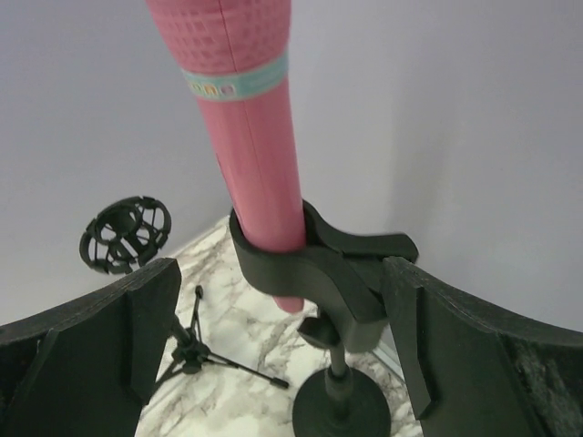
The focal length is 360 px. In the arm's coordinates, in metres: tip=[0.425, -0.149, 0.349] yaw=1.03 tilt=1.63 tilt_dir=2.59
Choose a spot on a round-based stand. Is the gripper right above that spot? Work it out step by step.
Round-based stand: at (342, 404)
Where the gripper would land: below the picture
Offset right in the picture ≈ 0.021 m
Offset up in the picture ≈ 0.016 m
Picture right, in the arm's axes = (cos(yaw), sin(yaw)) = (cos(1.03), sin(1.03)) = (0.515, 0.857)
Picture up, in the arm's axes = (-sin(yaw), cos(yaw)) = (-0.857, 0.515)
Move = offset right * picture right + offset up * picture up = 0.021 * (0.515, 0.857) + 0.016 * (-0.857, 0.515) = (-0.003, 0.026) m
Target = tip + move = (0.425, -0.149) + (-0.003, 0.026) = (0.422, -0.123) m
Length of the move = sqrt((-0.003)^2 + 0.026^2) = 0.026 m
Lined up (within 0.02 m)? 0.026 >= 0.02, so no
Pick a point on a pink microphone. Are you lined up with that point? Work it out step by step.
Pink microphone: at (246, 118)
Where the gripper would land: below the picture
Offset right in the picture ≈ -0.003 m
Offset up in the picture ≈ 0.022 m
Picture right, in the arm's axes = (cos(yaw), sin(yaw)) = (cos(1.03), sin(1.03)) = (0.515, 0.857)
Picture up, in the arm's axes = (-sin(yaw), cos(yaw)) = (-0.857, 0.515)
Move = offset right * picture right + offset up * picture up = -0.003 * (0.515, 0.857) + 0.022 * (-0.857, 0.515) = (-0.020, 0.009) m
Target = tip + move = (0.425, -0.149) + (-0.020, 0.009) = (0.405, -0.140) m
Length of the move = sqrt((-0.020)^2 + 0.009^2) = 0.022 m
Lined up (within 0.02 m)? 0.022 >= 0.02, so no
